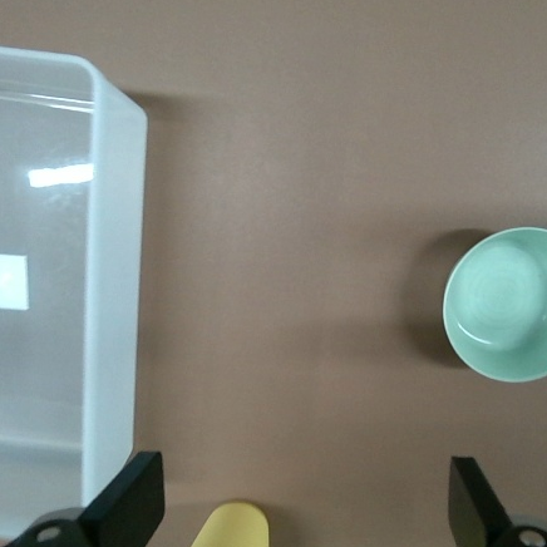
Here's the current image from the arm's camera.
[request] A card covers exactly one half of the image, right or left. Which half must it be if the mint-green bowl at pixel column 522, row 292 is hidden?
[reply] right
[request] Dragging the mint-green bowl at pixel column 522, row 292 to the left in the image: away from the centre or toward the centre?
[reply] toward the centre
